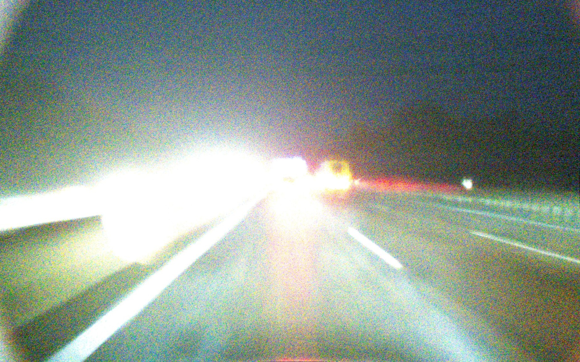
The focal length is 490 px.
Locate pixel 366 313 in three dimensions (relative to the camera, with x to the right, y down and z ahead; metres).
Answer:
(0.84, 1.51, 5.70)

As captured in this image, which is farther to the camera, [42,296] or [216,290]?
[216,290]

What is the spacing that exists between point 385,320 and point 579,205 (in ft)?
65.7

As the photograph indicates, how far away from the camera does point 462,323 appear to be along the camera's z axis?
5346mm

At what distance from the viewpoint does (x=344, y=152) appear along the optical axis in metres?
69.6

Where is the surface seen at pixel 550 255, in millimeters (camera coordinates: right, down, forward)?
(5447, 1562, 10371)

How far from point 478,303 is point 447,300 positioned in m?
0.40

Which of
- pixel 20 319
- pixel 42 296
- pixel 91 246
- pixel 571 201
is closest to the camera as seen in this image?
pixel 20 319

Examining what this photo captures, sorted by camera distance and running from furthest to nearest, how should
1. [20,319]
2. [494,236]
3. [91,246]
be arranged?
[494,236] → [91,246] → [20,319]

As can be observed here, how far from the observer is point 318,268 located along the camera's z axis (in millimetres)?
8439

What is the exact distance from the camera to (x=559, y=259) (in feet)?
32.3

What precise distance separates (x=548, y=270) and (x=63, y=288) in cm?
778

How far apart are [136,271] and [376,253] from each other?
4.83 m

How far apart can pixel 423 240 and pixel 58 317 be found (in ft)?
30.4

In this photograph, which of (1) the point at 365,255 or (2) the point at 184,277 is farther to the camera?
(1) the point at 365,255

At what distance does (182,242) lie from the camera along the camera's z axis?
466 inches

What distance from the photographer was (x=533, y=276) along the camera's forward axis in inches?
315

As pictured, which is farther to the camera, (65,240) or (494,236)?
(494,236)

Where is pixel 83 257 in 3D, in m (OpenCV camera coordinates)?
(-3.07, 1.10, 7.09)

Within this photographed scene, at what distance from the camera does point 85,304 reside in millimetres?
5965

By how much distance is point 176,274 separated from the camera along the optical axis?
26.0 ft

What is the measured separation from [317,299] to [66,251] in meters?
3.37

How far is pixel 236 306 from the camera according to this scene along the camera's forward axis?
6056 millimetres
